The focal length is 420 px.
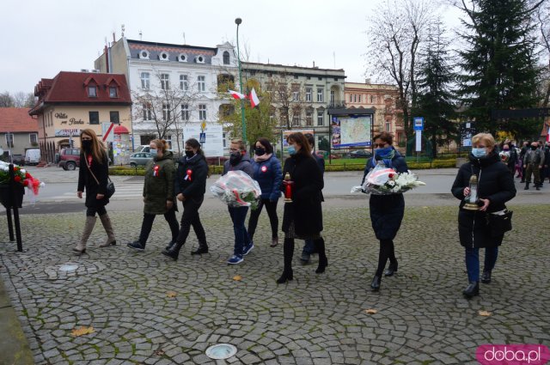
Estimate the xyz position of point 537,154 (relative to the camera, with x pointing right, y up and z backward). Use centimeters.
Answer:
(962, 104, -1547)

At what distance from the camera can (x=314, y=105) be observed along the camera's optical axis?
6575cm

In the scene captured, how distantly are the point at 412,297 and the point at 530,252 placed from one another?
311 cm

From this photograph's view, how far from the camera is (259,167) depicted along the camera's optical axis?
23.0ft

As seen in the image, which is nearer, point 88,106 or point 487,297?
point 487,297

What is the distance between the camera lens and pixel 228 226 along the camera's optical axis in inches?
362

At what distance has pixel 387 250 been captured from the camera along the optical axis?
16.5 feet

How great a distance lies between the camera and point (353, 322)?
407 cm

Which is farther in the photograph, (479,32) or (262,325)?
(479,32)

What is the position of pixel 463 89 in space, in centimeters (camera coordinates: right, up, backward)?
(1474, 725, -3297)

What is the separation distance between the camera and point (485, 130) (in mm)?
31891

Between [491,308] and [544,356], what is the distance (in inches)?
38.6

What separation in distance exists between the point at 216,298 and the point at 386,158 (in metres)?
2.64

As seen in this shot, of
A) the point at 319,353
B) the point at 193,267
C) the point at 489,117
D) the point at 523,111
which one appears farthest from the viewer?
the point at 489,117

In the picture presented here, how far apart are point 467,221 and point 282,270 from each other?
2.47 meters

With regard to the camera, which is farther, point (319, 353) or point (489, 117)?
point (489, 117)

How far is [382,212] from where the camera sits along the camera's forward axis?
5.06 meters

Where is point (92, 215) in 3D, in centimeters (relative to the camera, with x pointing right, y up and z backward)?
(-293, -52, -677)

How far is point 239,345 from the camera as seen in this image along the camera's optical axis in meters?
3.63

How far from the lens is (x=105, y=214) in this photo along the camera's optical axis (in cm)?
713

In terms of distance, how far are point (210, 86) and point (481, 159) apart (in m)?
51.2

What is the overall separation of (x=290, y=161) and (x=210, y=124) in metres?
46.6

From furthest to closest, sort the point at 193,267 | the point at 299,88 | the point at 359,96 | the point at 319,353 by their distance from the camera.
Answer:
the point at 359,96 → the point at 299,88 → the point at 193,267 → the point at 319,353
